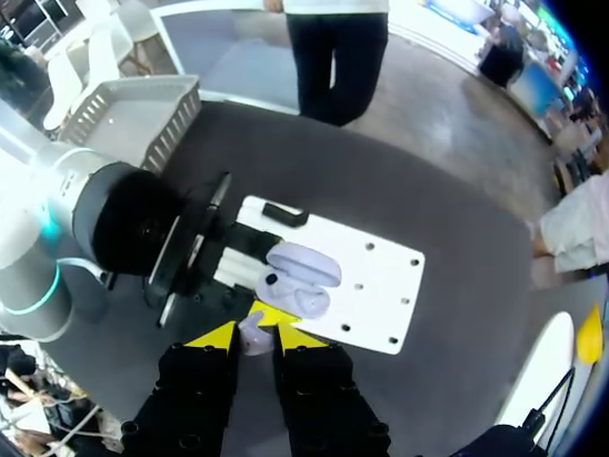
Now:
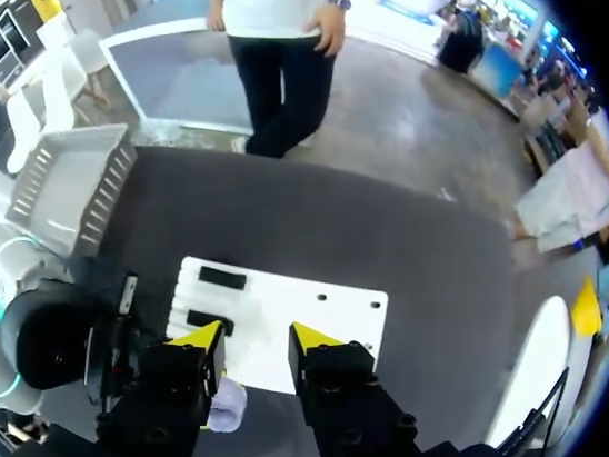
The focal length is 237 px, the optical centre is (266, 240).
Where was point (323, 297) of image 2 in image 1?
[372, 246]
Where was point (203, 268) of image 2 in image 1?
[267, 205]
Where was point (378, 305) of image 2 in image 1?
[417, 263]
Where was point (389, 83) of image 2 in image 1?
[431, 86]
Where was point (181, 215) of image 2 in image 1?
[245, 159]
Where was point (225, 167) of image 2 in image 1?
[285, 125]
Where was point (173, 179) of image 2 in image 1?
[239, 129]
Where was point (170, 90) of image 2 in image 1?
[217, 65]
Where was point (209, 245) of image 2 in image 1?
[269, 187]
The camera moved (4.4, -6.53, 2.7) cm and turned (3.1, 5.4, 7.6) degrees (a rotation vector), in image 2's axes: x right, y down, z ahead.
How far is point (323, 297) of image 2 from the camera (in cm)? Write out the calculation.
Same point in image 1: (372, 246)
Lens distortion: too large to triangulate
Estimated depth: about 30.1 cm
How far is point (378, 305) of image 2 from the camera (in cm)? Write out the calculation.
Same point in image 1: (417, 263)
Lens distortion: too large to triangulate
Estimated depth: about 29.2 cm
